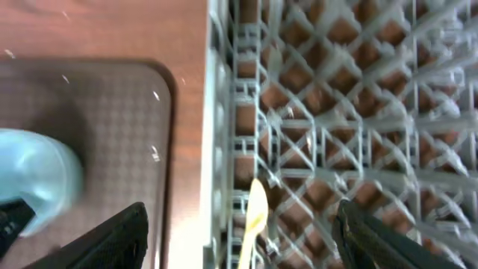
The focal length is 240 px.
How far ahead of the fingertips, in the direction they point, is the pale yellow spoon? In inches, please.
5.2
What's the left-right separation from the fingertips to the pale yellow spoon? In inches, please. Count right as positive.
0.7
